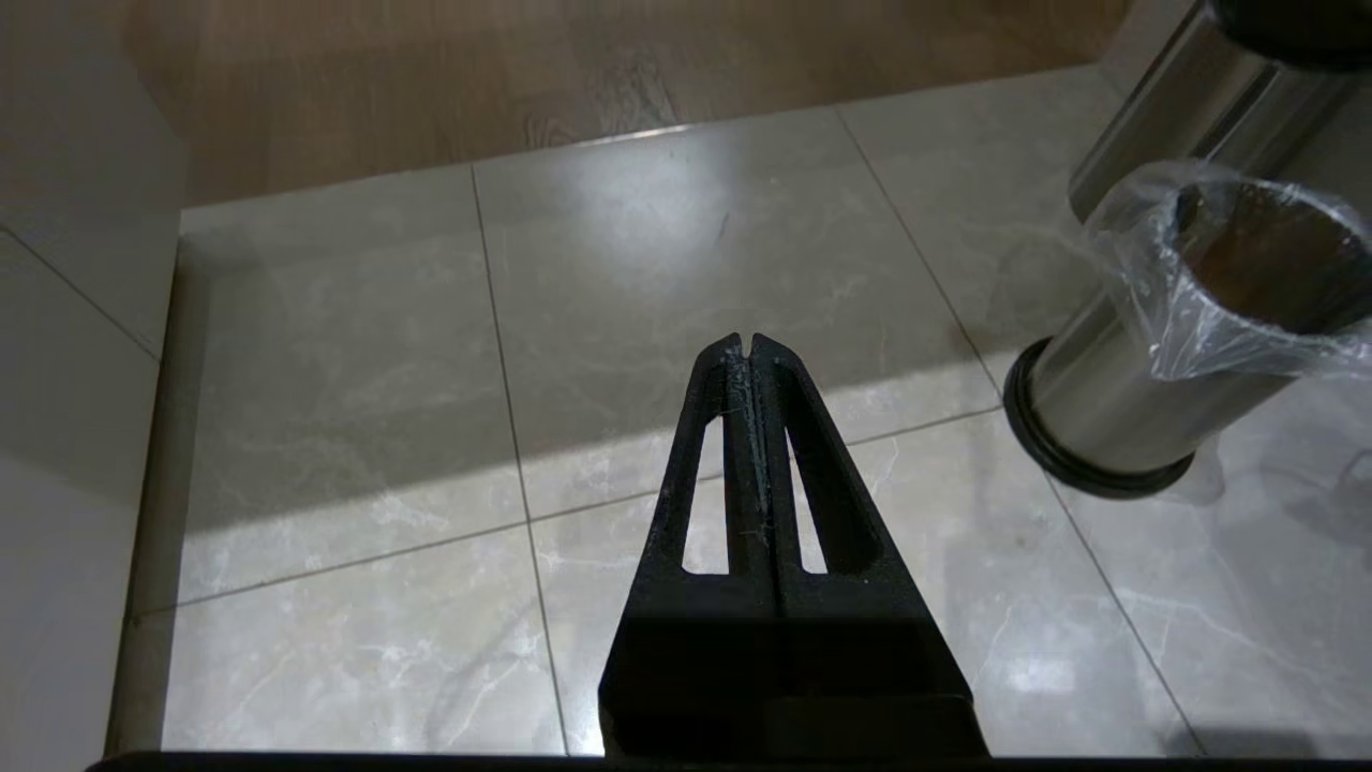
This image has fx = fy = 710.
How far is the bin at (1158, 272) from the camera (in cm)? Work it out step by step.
True size ≈ 25.1 cm
Endpoints: (1113, 190), (1238, 418)
Size in the image = √((1238 - 1113)² + (418 - 190)²) = 260 px
Distance from the camera = focal length · true size / size in the image = 710 · 25.1 / 260 = 68.5 cm
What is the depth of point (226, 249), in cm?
99.4
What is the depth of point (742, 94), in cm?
121.9
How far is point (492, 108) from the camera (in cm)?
118.7
